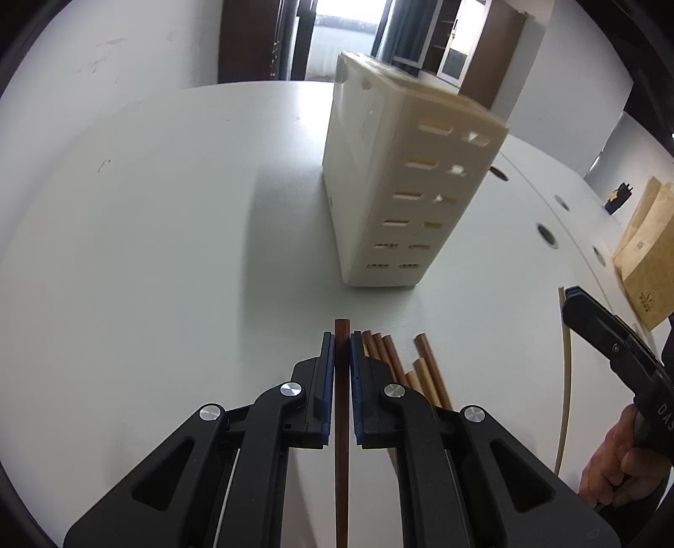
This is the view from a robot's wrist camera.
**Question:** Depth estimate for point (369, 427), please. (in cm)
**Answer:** 6.6 centimetres

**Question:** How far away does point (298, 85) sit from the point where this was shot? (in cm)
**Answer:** 51.8 centimetres

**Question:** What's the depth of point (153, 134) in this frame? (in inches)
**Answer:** 11.6 inches

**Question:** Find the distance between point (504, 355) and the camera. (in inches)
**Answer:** 6.6 inches

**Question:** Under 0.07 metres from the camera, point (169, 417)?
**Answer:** no

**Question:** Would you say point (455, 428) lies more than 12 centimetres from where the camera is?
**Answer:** no

